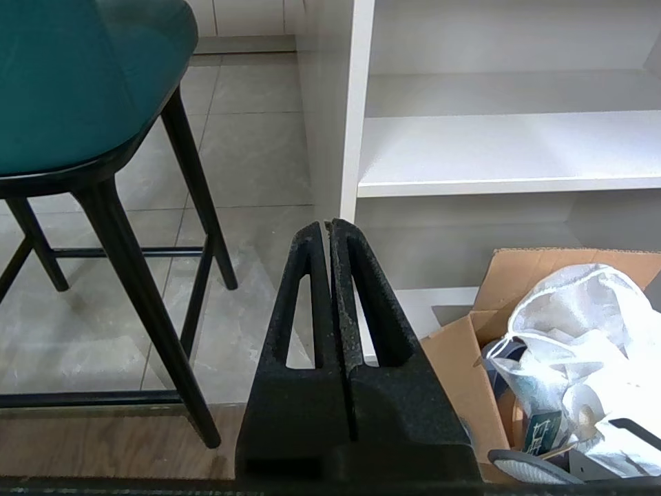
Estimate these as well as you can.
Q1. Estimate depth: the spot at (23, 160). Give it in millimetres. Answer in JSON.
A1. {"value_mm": 351}

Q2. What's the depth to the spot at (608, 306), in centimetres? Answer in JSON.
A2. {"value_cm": 54.0}

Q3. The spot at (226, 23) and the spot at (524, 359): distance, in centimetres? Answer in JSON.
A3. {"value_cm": 194.9}

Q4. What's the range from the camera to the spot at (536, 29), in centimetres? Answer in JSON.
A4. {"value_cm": 73.1}

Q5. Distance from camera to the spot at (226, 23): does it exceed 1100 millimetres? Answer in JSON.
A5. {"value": true}

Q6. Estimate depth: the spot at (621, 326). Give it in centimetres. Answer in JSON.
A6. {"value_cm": 53.5}

